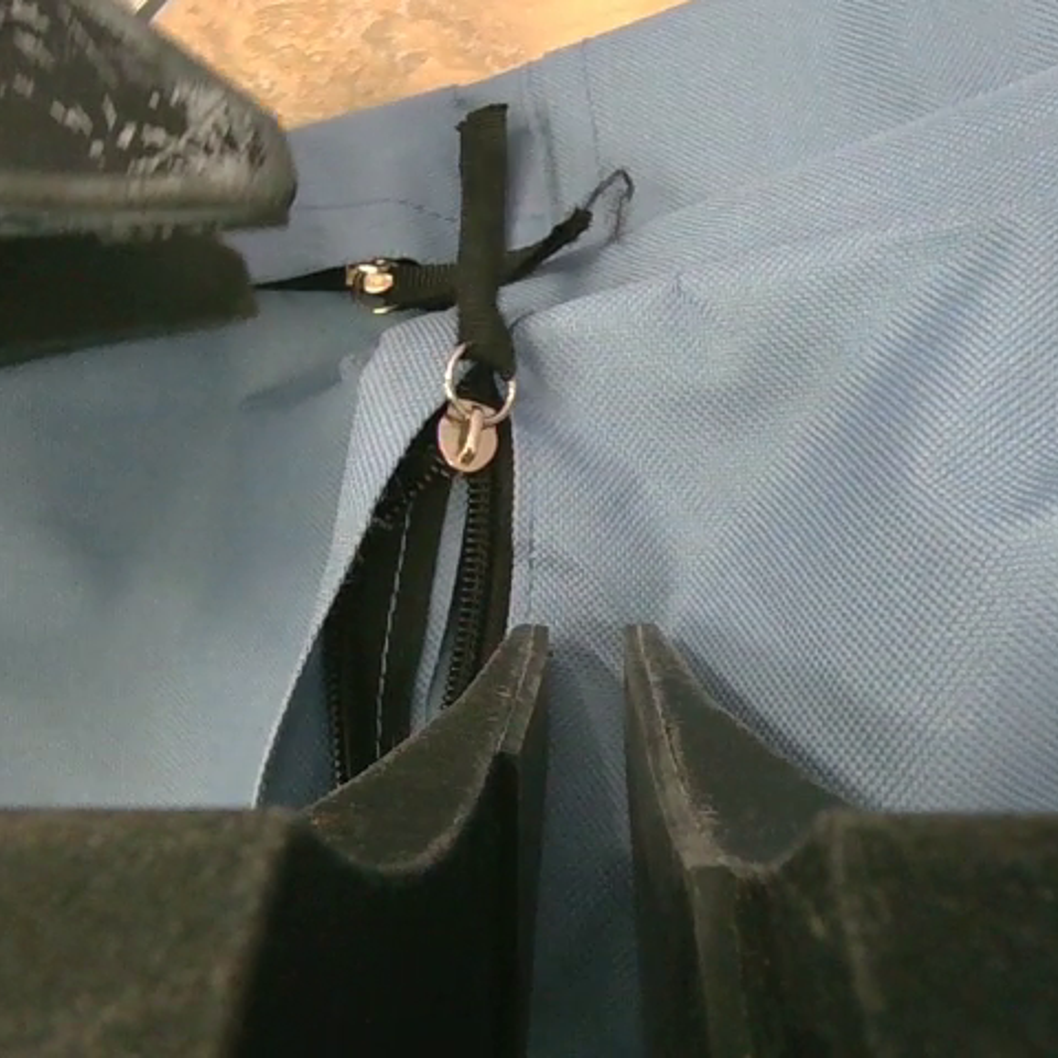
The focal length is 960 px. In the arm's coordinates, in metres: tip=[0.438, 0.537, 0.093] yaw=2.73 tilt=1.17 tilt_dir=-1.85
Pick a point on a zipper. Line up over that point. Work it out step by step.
Zipper: pixel (415, 596)
Where the gripper would land: (585, 642)
Error right in the image ≈ -0.026 m
Error up in the image ≈ 0.008 m
Image right, in the arm's axes = (cos(yaw), sin(yaw)) = (cos(2.73), sin(2.73)) = (-0.916, 0.400)
Image up, in the arm's axes = (-sin(yaw), cos(yaw)) = (-0.400, -0.916)
Move = error right × image right + error up × image up = -0.026 × (-0.916, 0.400) + 0.008 × (-0.400, -0.916) = (0.021, -0.018) m
New position = tip + move = (0.438, 0.537) + (0.021, -0.018) = (0.459, 0.519) m
Length of the move = √(0.021² + (-0.018)²) = 0.028 m
Lined up to begin with (within 0.02 m)? 0.028 ≥ 0.02, so no
